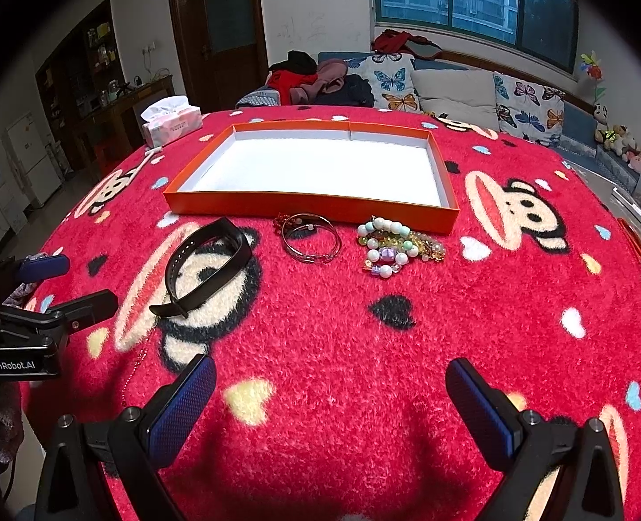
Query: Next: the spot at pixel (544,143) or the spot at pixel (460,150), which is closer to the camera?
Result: The spot at pixel (460,150).
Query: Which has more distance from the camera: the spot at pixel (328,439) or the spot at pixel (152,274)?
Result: The spot at pixel (152,274).
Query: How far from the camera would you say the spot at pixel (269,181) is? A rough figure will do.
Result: About 30 centimetres.
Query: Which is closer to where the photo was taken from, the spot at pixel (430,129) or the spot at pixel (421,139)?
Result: The spot at pixel (421,139).
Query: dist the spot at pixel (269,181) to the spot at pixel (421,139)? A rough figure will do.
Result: About 22 centimetres.
